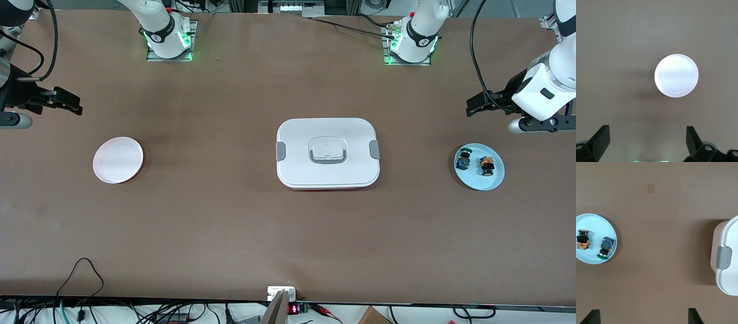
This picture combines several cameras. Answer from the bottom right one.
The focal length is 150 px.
Move the jaws to point at the blue-green switch at (x=606, y=247): how far each way?
Answer: 16.3 cm left / 6.1 cm up
I'm trying to aim at the orange switch at (x=583, y=238) — tell me the sideways and up/down shift.
Answer: 24.1 cm left / 9.0 cm up
How much approach distance remains between the fingertips and the orange switch at (x=583, y=238)?
Answer: 36.8 cm
